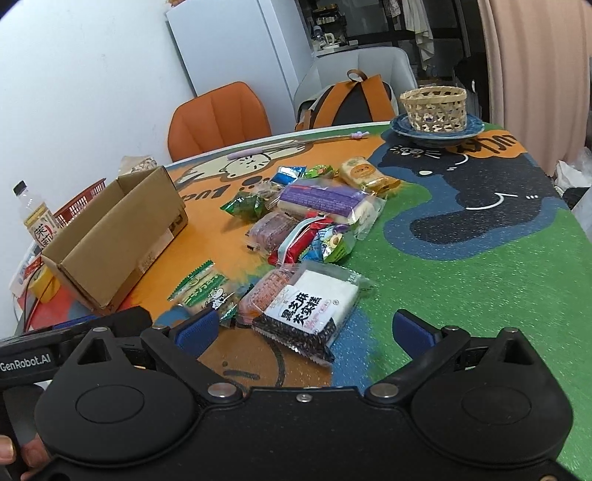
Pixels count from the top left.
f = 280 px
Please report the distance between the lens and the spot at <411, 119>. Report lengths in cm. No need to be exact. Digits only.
39

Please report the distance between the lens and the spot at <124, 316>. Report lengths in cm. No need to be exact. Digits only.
13

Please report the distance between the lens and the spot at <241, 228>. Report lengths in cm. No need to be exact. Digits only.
35

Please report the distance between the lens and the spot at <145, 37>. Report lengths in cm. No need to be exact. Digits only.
86

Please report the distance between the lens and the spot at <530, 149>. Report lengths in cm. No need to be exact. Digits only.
122

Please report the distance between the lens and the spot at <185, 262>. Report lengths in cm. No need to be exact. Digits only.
33

